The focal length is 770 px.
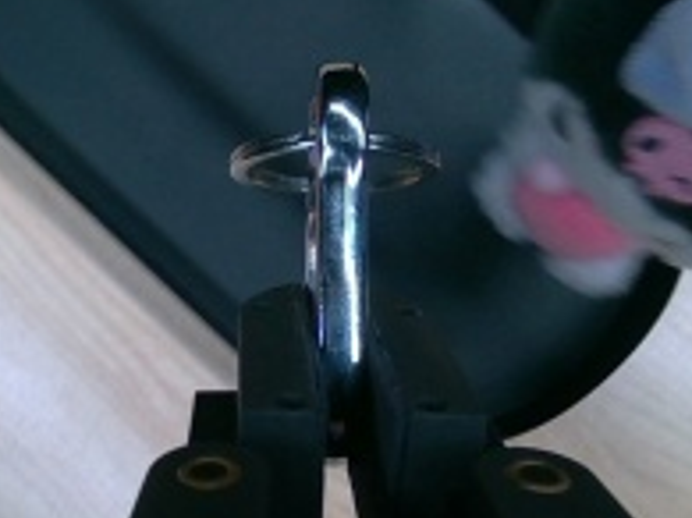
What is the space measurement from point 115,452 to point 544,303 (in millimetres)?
155

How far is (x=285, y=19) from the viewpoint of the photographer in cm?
26.8

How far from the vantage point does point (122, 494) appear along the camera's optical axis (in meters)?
0.254

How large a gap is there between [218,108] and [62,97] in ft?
0.177

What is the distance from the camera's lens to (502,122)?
27.1 cm

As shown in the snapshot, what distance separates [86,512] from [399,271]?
13.6cm

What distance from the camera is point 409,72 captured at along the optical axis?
0.885 feet

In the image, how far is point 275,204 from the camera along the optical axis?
264 millimetres

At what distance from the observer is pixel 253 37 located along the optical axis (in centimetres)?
26.7

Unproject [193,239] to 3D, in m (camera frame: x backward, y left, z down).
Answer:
(-0.261, 0.052, -0.006)

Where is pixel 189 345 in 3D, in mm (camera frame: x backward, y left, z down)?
(-260, 54, 30)

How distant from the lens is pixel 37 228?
0.848 ft

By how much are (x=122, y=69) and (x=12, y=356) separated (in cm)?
10.6

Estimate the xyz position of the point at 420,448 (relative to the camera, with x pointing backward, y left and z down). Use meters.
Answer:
(-0.075, -0.007, 0.019)

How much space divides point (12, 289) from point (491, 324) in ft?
0.540

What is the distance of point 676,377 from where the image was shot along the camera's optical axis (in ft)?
0.892

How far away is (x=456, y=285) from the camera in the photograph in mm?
266
